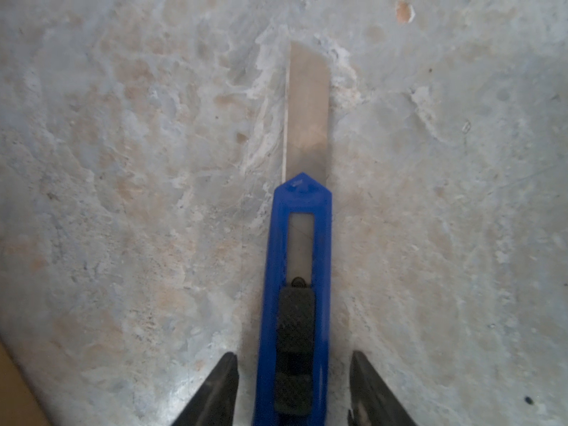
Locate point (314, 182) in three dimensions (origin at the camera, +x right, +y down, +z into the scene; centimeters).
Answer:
(1.2, -1.1, 9.5)

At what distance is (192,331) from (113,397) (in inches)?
1.75

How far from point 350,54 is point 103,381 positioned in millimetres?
172

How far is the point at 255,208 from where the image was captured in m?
0.105

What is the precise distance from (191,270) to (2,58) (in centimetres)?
12.7

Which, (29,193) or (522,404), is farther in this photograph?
(29,193)

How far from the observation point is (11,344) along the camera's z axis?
106 millimetres

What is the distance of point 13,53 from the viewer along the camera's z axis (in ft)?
0.387

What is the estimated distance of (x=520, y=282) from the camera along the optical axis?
3.76 inches

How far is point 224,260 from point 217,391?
0.155ft

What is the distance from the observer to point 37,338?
105 mm

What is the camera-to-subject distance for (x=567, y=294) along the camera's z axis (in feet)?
0.309

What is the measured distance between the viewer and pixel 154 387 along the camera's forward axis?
10.0 centimetres

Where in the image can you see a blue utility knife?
[298,258]

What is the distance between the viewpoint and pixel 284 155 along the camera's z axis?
0.106 meters

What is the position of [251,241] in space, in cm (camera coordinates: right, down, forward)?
(-1.4, 1.2, 10.4)
